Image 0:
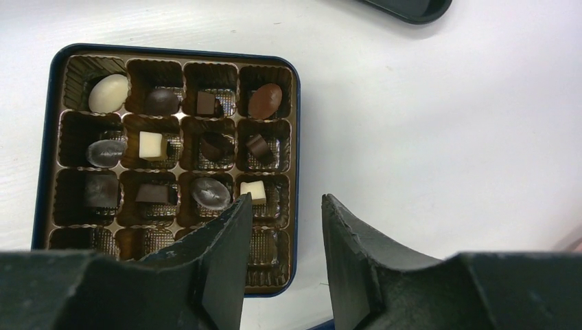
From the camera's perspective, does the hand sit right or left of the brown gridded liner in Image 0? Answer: right
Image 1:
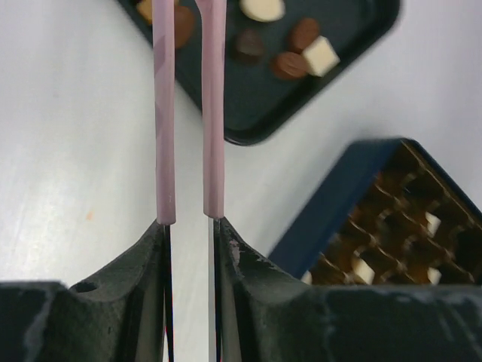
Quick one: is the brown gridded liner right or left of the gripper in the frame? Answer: right
